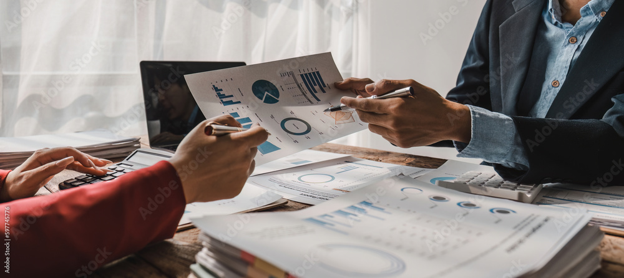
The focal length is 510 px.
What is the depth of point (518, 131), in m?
0.787
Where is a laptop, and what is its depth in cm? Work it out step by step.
Position in the image: (171, 100)
Endpoints: (156, 148), (184, 62)
Size in pixels = √((184 - 156)² + (148 - 62)²) = 90 px
Actual size ≈ 21.1 cm
Distance = focal length × actual size / size in pixels = 510 × 21.1 / 90 = 119.6 cm
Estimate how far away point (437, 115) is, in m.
0.815
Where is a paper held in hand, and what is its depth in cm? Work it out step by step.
Position in the image: (279, 101)
Endpoints: (189, 88), (365, 125)
Size in pixels = √((365 - 189)² + (125 - 88)²) = 180 px
Actual size ≈ 31.2 cm
Distance = focal length × actual size / size in pixels = 510 × 31.2 / 180 = 88.4 cm
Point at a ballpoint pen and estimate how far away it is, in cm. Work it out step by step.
Position in the image: (381, 96)
Endpoints: (322, 111), (413, 89)
Size in pixels = √((413 - 322)² + (111 - 89)²) = 94 px
Actual size ≈ 14.7 cm
Distance = focal length × actual size / size in pixels = 510 × 14.7 / 94 = 79.8 cm
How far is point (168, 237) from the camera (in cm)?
61.0
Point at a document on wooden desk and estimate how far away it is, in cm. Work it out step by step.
Position in the image: (329, 178)
Endpoints: (248, 182), (429, 169)
Size in pixels = √((429 - 248)² + (182 - 169)²) = 181 px
Actual size ≈ 31.2 cm
Distance = focal length × actual size / size in pixels = 510 × 31.2 / 181 = 87.9 cm
